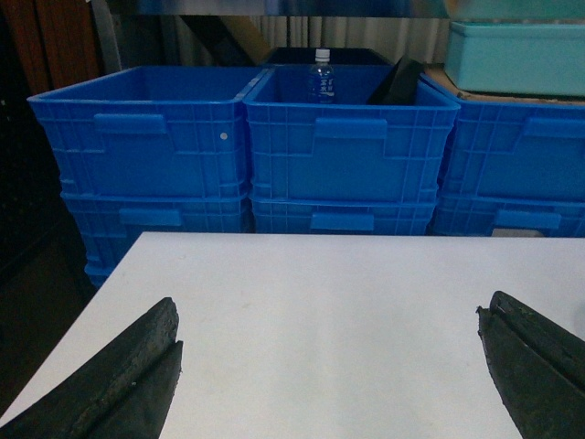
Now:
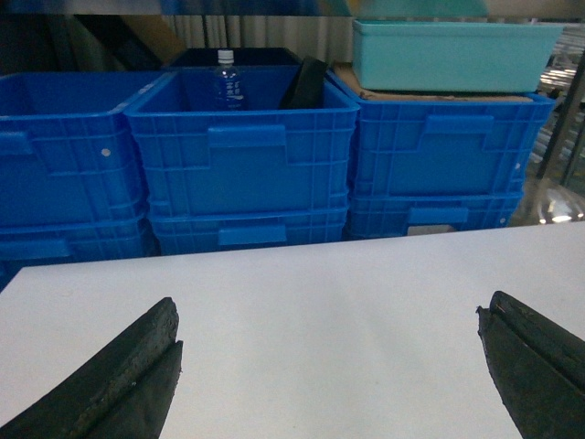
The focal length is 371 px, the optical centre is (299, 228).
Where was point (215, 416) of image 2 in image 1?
[317, 373]
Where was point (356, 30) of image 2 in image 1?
[455, 32]
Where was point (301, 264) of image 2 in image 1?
[388, 253]
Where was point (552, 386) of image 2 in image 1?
on the gripper
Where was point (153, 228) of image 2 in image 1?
[252, 207]
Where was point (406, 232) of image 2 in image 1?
[490, 234]
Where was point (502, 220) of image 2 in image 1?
out of view
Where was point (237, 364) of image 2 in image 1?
[334, 332]
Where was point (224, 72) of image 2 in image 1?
[319, 70]
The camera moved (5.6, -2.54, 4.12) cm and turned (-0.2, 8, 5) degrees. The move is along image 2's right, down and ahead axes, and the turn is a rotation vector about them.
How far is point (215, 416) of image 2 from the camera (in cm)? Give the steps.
Same point in image 1: (317, 373)
Lens distortion: small
Without the rotation = (317, 373) rotated by (0.2, -8, -5) degrees = (278, 372)
Disparity in x = 278 - 215 = 63 px
Pixels from centre = 278 - 299 = -21 px
Depth = (focal length * move right - pixels from centre * move ahead) / disparity = (371 * 5.6 - (-21) * 4.12) / 63 = (2077.6 - (-86.52)) / 63 = 2164.12 / 63 = 34.4 cm
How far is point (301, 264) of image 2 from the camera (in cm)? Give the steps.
Same point in image 1: (388, 253)
Lens distortion: small
Without the rotation = (388, 253) rotated by (0.2, -8, -5) degrees = (336, 246)
Disparity in x = 336 - 301 = 35 px
Pixels from centre = 336 - 299 = 37 px
Depth = (focal length * move right - pixels from centre * move ahead) / disparity = (371 * 5.6 - 37 * 4.12) / 35 = (2077.6 - 152.44) / 35 = 1925.16 / 35 = 55.0 cm
